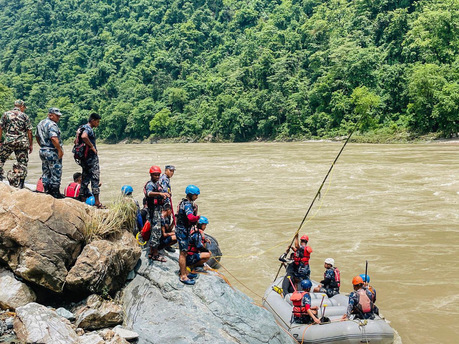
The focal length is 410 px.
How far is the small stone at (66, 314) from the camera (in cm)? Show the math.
Edge pixels: (55, 309), (74, 318)
Real span ≈ 27.6 cm
Apparent span = √((74 − 55)² + (318 − 309)²) = 21 px
Distance = focal length × real span ÷ apparent span = 410 × 27.6 ÷ 21 = 538.9 cm
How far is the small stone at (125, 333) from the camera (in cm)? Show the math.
Edge pixels: (112, 329), (138, 337)
Real span ≈ 33.8 cm
Apparent span = √((138 − 112)² + (337 − 329)²) = 27 px
Distance = focal length × real span ÷ apparent span = 410 × 33.8 ÷ 27 = 513.3 cm
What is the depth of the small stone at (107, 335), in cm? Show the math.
Edge pixels: (99, 330), (110, 340)
Real span ≈ 18.7 cm
Apparent span = √((110 − 99)² + (340 − 330)²) = 15 px
Distance = focal length × real span ÷ apparent span = 410 × 18.7 ÷ 15 = 511.1 cm
